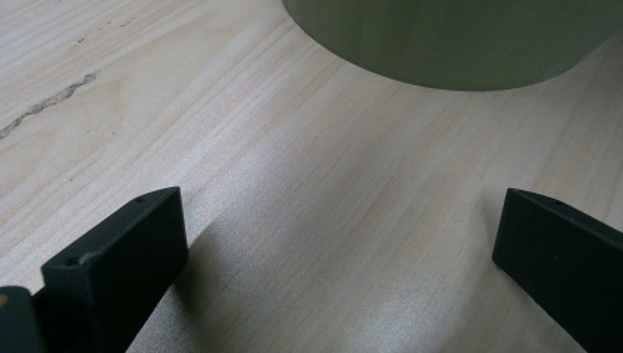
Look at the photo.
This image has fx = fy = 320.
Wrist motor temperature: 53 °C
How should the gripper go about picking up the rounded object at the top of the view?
Move closer and get a better view of its whole shape first, then grip it gently and lift slowly.
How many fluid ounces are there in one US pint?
16 fluid ounces
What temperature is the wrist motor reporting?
53 °C
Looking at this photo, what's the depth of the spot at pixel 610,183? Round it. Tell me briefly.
Depth: 11 cm.
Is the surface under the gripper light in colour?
Yes, it's pale.
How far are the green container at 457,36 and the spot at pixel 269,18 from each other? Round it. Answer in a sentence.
That's roughly 8 cm.
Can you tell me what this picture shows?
A pale wood-grain surface with the base of a rounded green object at the top and two dark gripper fingers at the lower left and right.
